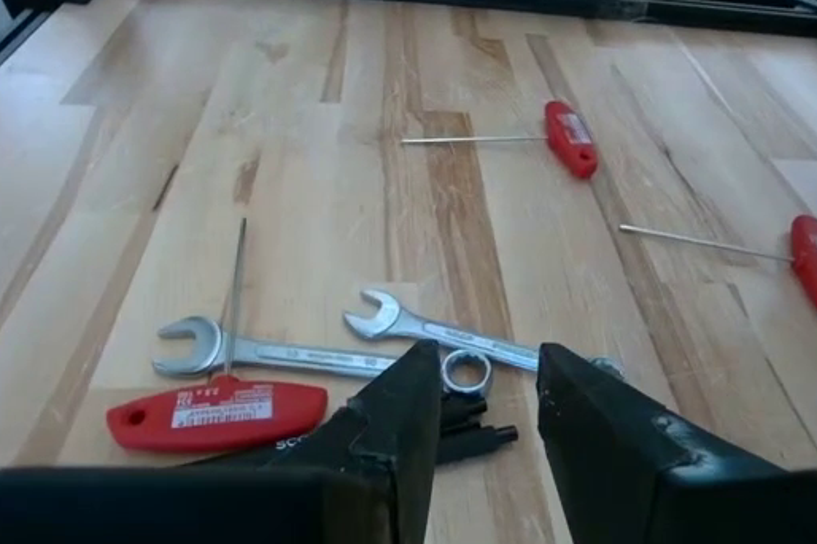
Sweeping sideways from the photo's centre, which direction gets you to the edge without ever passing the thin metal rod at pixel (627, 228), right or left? Left
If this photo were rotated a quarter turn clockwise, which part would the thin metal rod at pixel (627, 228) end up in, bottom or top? Bottom
